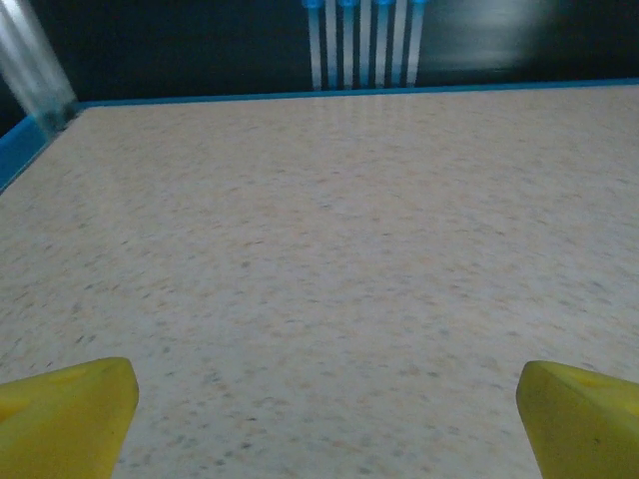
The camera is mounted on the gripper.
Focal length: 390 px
| closer to camera (the spot at (233, 105) vs the spot at (510, 358)) | the spot at (510, 358) |
| lens-to-spot at (593, 390) distance | 2.9 inches |
| depth to the spot at (389, 148) | 13.5 inches |
| the spot at (522, 188) or the spot at (366, 77) farther away | the spot at (366, 77) |
| distance from camera to the spot at (532, 345) | 7.8 inches |
